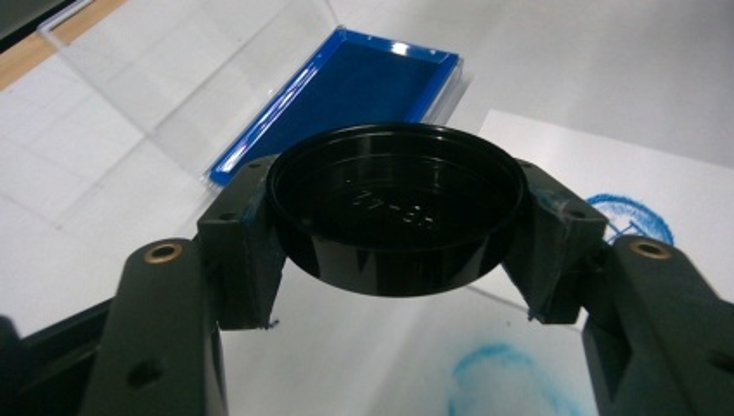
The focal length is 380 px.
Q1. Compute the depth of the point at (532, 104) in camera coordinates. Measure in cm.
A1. Roughly 21.2 centimeters

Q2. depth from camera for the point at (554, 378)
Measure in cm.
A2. Roughly 13.9 centimeters

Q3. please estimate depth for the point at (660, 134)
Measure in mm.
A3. Roughly 191 millimeters

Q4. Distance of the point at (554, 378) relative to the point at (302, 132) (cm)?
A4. Roughly 16.0 centimeters

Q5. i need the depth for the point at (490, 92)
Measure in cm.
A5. Roughly 22.1 centimeters

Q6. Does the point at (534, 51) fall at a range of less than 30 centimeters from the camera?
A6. Yes

